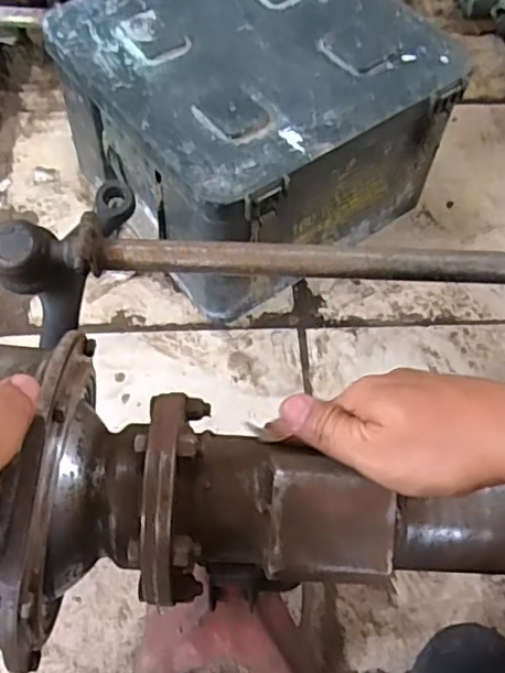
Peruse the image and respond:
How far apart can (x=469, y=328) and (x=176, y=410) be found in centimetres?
56.2

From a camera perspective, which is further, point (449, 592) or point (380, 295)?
point (380, 295)

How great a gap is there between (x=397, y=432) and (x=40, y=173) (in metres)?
0.754

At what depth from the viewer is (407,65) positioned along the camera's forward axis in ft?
2.363

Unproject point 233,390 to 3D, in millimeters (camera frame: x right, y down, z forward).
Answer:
(-23, 64, 752)

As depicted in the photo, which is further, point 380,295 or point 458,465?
point 380,295

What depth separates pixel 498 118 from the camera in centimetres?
98.2

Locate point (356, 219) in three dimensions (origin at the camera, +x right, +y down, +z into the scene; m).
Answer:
(0.131, -0.147, 0.817)

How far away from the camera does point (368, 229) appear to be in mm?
846

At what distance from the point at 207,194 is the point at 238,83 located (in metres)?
0.156

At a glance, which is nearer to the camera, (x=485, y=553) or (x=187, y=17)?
(x=485, y=553)

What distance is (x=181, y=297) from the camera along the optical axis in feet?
2.666

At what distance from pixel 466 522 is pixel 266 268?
0.199 m

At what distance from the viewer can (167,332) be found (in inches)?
30.91

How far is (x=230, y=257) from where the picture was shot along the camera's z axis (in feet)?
1.396

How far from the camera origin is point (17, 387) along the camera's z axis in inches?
11.19

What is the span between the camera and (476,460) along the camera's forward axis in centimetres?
28.0

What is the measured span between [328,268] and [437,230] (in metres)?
0.505

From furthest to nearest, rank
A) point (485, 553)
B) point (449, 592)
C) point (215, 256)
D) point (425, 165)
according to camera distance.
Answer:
point (425, 165) → point (449, 592) → point (215, 256) → point (485, 553)

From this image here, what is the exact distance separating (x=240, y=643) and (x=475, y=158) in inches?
29.39

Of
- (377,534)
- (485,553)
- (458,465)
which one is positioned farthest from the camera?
(485,553)

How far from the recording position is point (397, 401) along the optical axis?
30.3 centimetres

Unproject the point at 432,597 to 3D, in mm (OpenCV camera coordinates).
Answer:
(185, 268, 648)
